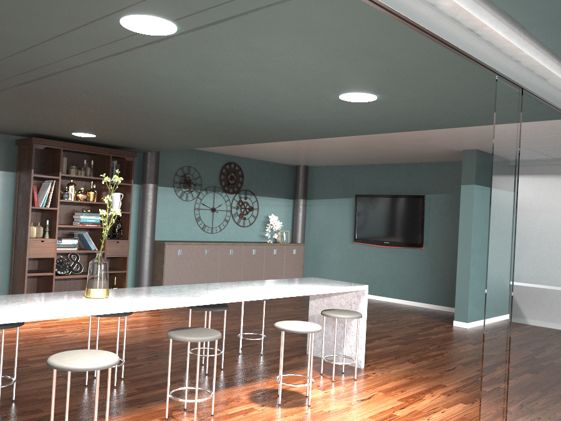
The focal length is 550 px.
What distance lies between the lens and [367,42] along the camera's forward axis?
252 cm

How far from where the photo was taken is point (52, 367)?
8.13 ft

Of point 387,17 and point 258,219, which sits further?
point 258,219

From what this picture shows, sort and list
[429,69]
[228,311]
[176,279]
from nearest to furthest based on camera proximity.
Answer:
[429,69] < [228,311] < [176,279]

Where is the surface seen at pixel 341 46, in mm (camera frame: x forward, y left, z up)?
(2593, -285, 768)

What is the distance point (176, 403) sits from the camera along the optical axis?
11.6ft

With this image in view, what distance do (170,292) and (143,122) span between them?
2100mm

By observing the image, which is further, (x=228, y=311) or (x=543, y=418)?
(x=228, y=311)

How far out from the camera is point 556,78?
8.82 feet

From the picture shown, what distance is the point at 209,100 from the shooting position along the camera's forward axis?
3.97 m

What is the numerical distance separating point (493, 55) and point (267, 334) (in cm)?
415

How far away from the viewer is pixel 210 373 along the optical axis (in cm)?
424

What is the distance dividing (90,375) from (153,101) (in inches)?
81.1

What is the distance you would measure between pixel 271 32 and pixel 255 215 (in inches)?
279

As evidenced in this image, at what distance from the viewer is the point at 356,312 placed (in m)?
4.35

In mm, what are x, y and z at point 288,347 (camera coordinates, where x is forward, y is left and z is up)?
(5254, -74, -1306)

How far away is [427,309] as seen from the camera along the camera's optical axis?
8273 mm

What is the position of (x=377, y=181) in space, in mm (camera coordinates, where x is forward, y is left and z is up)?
(9121, -1601, 473)

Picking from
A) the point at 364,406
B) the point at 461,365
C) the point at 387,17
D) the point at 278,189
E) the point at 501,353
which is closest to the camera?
the point at 387,17

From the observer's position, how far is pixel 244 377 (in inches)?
165

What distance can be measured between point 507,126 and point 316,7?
1.02 metres

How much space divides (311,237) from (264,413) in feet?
21.8

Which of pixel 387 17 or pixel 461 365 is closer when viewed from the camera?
pixel 387 17
